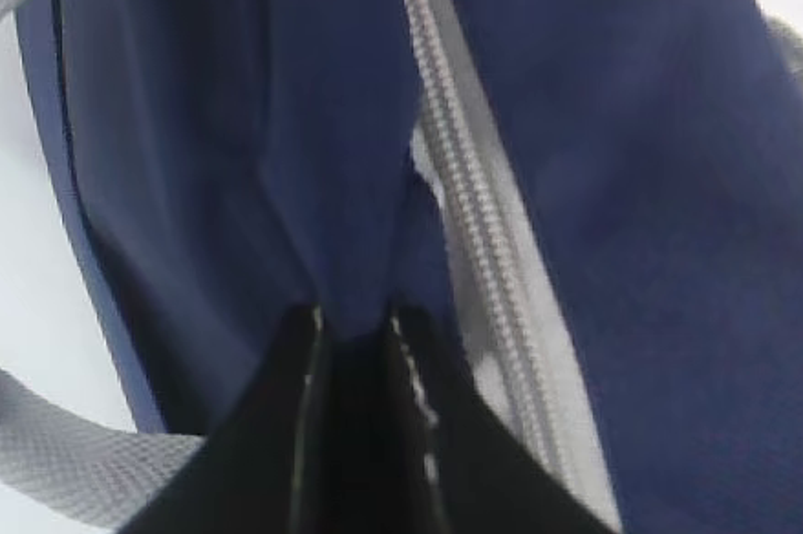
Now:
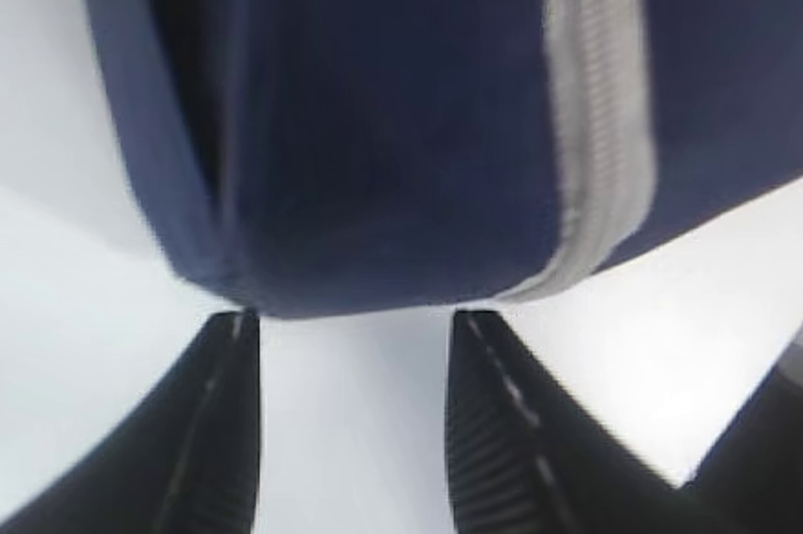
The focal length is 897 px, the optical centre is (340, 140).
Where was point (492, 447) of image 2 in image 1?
on the gripper
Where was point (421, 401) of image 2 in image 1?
hidden
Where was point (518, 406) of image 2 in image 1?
on the gripper
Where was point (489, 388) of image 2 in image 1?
on the gripper
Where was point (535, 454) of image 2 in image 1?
on the gripper
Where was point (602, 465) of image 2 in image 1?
on the gripper
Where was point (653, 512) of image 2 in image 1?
on the gripper
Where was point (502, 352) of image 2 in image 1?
on the gripper
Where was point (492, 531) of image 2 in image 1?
on the gripper
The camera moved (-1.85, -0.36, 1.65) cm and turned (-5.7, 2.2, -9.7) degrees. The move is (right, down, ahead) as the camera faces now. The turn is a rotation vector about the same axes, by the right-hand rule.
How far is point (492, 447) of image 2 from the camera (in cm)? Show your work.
Match in image 1: it moves with the camera, so can't triangulate
Depth by eye ≈ 9.3 cm
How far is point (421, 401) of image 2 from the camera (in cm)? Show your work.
Match in image 1: hidden, so can't triangulate
Depth by eye ≈ 32.3 cm
